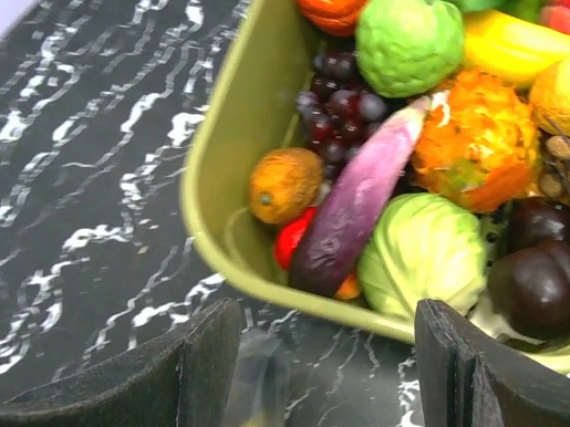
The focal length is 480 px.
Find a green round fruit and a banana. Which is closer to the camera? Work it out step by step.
Green round fruit: at (408, 31), depth ≈ 29.8 cm
Banana: at (516, 48), depth ≈ 36.2 cm
Compare the depths: 29.8 < 36.2
Closer to the camera: green round fruit
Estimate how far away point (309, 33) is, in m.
0.39
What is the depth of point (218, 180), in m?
0.30
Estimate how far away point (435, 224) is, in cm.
30.9
